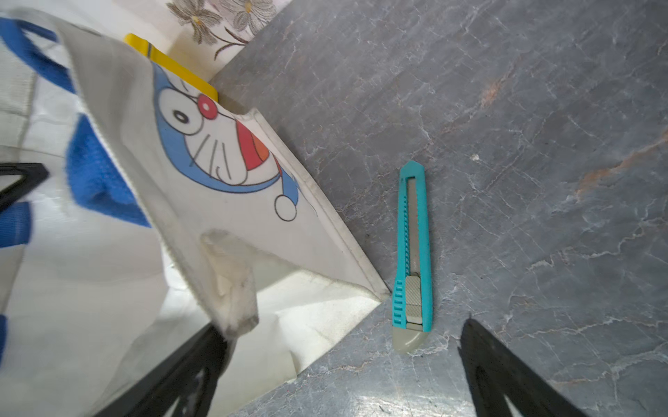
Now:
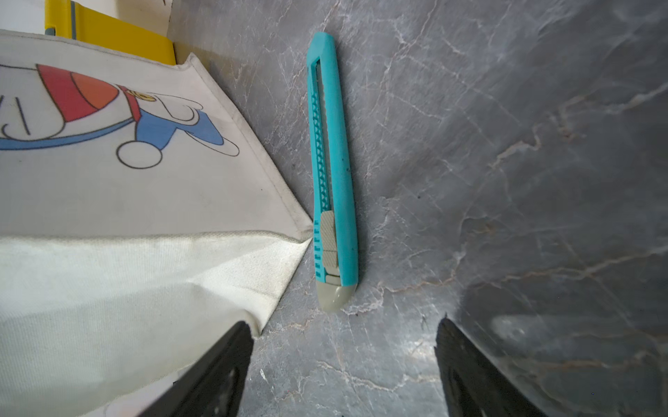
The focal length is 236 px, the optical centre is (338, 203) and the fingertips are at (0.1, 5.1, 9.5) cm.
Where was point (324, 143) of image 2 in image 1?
[410, 229]
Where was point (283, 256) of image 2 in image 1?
[355, 309]
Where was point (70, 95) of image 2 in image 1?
[249, 145]
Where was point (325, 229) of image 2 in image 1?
[411, 289]
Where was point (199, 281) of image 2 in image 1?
[281, 314]
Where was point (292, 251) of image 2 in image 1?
[363, 306]
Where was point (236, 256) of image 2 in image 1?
[322, 301]
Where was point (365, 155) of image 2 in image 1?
[440, 244]
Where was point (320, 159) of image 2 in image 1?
[406, 239]
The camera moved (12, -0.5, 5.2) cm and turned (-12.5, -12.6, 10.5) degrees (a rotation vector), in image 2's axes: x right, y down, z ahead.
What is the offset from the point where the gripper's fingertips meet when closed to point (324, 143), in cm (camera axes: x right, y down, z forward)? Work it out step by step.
Same point in image 1: (410, 229)
Lens distortion: small
Corrected for the turn = (410, 229) rotated by (12.5, 12.6, -10.5) degrees = (472, 157)
Parallax in x = 472 - 324 = 148 px
Pixels from centre = 472 - 338 = 134 px
Depth = (focal length · move right - pixels from centre · move ahead) / parallax = (236 · 12 - 134 · 5.2) / 148 = (2832 - 696.8) / 148 = 2135.2 / 148 = 14.4 cm
Right of the camera ≈ -0.8 cm
Down from the camera ≈ -3.4 cm
From the fingertips = (right, down, depth) - fingertips = (-0.8, -3.4, 14.4) - (0.1, 5.1, 9.5) = (-0.9, -8.5, 4.9) cm
Would closing now pinch that exact spot? no
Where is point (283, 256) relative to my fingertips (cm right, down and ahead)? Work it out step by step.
Same point in image 1: (355, 309)
Lens distortion: small
Corrected for the turn = (355, 309) rotated by (12.5, 12.6, -10.5) degrees = (420, 246)
Parallax in x = 420 - 283 = 137 px
Pixels from centre = 420 - 338 = 82 px
Depth = (focal length · move right - pixels from centre · move ahead) / parallax = (236 · 12 - 82 · 5.2) / 137 = (2832 - 426.4) / 137 = 2405.6 / 137 = 17.6 cm
Right of the camera ≈ -4.0 cm
Down from the camera ≈ 3.7 cm
From the fingertips = (right, down, depth) - fingertips = (-4.0, 3.7, 17.6) - (0.1, 5.1, 9.5) = (-4.1, -1.4, 8.1) cm
Would closing now pinch that exact spot? no
